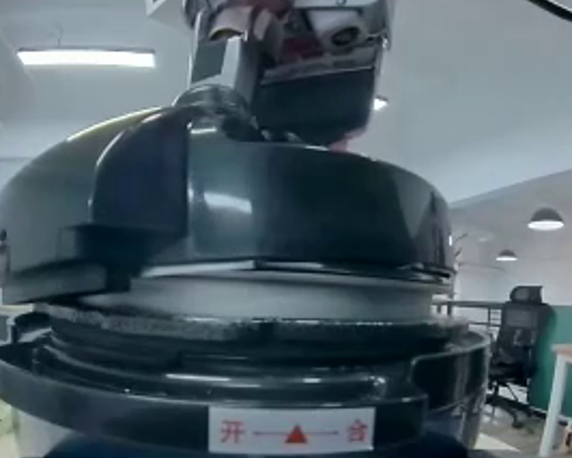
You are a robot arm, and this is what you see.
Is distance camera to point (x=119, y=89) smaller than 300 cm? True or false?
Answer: false
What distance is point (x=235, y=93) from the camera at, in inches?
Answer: About 6.8 in from the camera.
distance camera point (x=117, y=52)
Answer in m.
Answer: Looks like 2.563 m.
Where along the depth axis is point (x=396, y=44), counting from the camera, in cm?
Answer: 364.7 cm from the camera.
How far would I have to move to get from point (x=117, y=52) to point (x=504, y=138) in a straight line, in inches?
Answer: Just about 150.9 in.
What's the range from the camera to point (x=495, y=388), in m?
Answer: Around 2.321 m.
